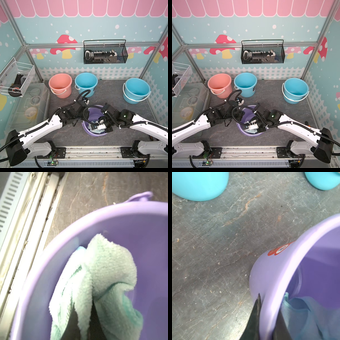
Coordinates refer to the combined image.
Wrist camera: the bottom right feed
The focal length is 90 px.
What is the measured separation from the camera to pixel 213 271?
25.5 centimetres

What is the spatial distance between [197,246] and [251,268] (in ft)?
0.492

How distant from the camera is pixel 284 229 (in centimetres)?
30.9

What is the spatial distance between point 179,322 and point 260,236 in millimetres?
272

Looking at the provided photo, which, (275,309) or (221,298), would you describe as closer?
(275,309)

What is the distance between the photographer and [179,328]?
0.226 meters

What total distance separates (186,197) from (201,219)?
0.182 feet

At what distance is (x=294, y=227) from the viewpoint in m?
0.317

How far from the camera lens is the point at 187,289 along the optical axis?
24.0 cm

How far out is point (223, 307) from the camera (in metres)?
0.244

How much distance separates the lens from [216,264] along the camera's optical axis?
25.9 cm

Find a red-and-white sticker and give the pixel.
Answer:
[281, 248]

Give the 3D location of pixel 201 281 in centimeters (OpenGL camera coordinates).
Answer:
(-13.3, -5.9, -24.7)

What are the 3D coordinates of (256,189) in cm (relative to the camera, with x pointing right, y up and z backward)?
(0.3, 21.5, -31.9)

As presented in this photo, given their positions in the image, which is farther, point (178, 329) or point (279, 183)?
point (279, 183)

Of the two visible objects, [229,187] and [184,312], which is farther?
[229,187]

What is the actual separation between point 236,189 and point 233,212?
7.9cm

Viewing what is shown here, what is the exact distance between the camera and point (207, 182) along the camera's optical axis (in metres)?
0.228
